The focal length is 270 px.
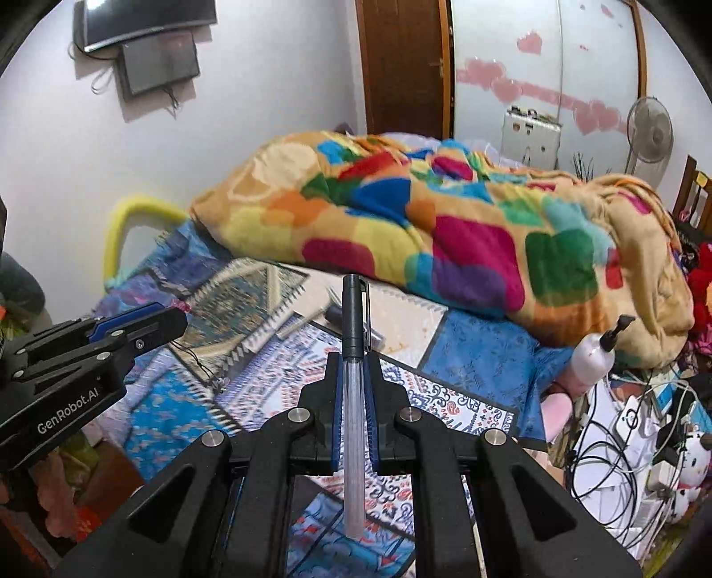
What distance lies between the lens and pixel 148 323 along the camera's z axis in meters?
0.115

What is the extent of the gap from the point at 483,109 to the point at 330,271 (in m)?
1.817

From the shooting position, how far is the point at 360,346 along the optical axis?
12.3 cm

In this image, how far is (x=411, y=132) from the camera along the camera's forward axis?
2.306 metres

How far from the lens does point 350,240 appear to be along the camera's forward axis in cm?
46.4

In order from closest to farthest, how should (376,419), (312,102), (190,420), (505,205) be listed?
(376,419) < (190,420) < (505,205) < (312,102)

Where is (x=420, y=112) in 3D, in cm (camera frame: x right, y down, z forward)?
(69.2, -172.8, 212.1)

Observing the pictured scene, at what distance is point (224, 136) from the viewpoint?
1.236m

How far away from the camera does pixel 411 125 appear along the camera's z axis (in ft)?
7.404

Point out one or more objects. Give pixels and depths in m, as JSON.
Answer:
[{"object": "pen", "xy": [355, 320], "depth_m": 0.132}]

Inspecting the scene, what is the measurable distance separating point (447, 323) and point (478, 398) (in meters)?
0.113

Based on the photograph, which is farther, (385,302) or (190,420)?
(385,302)

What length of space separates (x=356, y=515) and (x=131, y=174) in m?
1.359

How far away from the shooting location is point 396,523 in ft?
0.622

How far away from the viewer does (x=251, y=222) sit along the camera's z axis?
0.548 metres

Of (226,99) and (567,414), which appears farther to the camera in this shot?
(226,99)

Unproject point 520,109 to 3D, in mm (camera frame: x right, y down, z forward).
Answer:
(1070, -1145, 1149)

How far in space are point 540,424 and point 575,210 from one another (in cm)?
39.1
